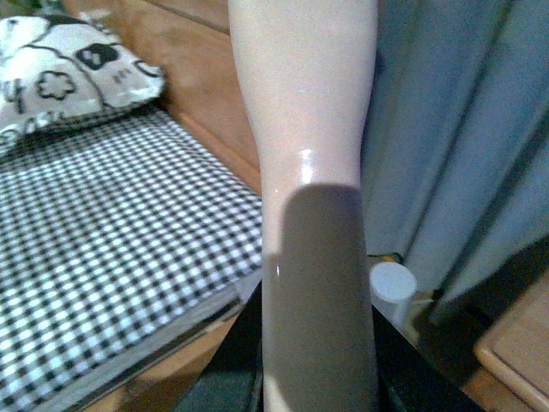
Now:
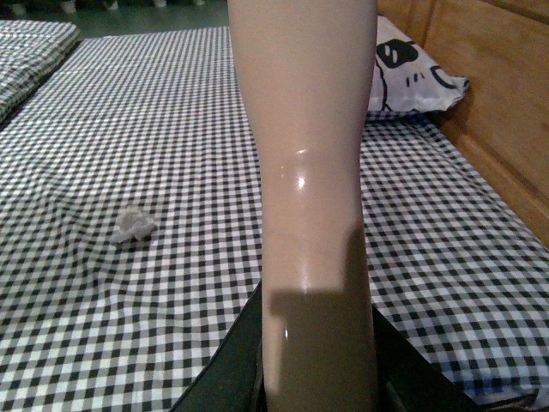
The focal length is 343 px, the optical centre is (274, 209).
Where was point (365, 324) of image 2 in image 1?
on the gripper
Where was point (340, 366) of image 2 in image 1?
on the gripper
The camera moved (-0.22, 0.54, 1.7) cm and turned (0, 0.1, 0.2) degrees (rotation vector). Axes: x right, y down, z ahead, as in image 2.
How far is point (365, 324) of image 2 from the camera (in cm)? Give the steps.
In image 1: it moves with the camera, so can't triangulate
Estimated depth ~ 7.0 cm
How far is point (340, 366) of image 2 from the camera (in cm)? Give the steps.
In image 1: it moves with the camera, so can't triangulate
Estimated depth ~ 6.5 cm
